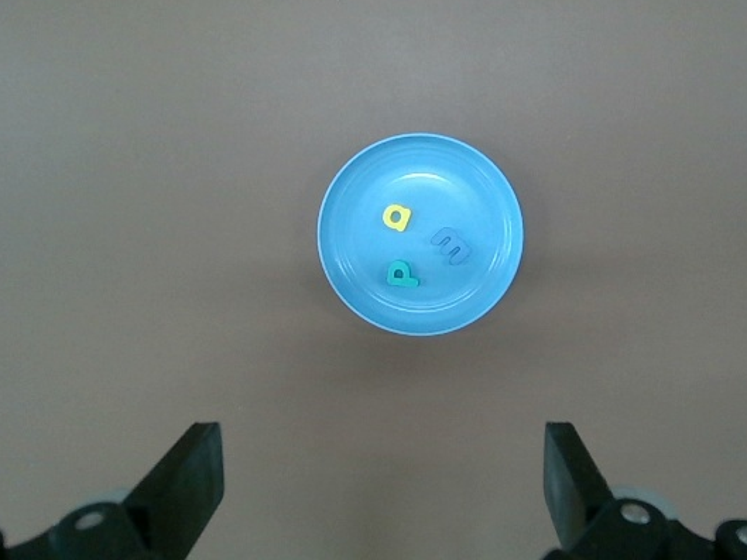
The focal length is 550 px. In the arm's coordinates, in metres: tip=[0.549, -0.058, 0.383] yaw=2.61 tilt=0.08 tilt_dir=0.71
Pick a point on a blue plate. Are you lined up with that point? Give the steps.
Blue plate: pixel (420, 220)
Spot straight below the gripper: (419, 224)
Gap right in the image ~ 0.001 m
Gap up in the image ~ 0.005 m
Image right, in the arm's axes = (cos(yaw), sin(yaw)) = (cos(2.61), sin(2.61)) = (-0.862, 0.507)
Image up, in the arm's axes = (-sin(yaw), cos(yaw)) = (-0.507, -0.862)
Move = gap right * image right + gap up * image up = 0.001 * (-0.862, 0.507) + 0.005 * (-0.507, -0.862) = (-0.003, -0.004) m
Goal = tip + move = (0.549, -0.058) + (-0.003, -0.004) = (0.546, -0.062) m
Length of the move = sqrt((-0.003)**2 + (-0.004)**2) = 0.005 m
Lined up (within 0.02 m)? 0.005 < 0.02, so yes
